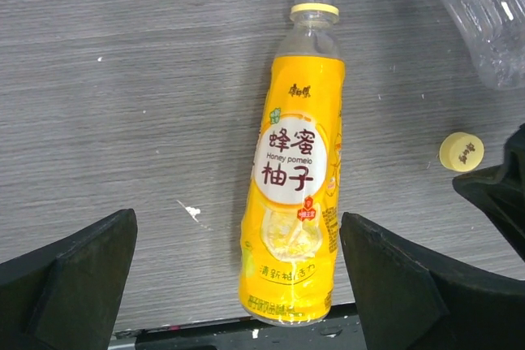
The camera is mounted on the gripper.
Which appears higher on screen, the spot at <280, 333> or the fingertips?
the fingertips

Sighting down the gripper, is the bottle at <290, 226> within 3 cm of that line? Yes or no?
no

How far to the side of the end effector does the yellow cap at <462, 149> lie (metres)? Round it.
0.17 m right

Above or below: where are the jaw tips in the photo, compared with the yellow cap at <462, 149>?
below

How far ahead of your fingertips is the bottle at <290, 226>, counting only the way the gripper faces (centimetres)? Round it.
3 cm

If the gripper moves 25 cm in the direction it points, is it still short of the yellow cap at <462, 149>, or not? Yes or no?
no

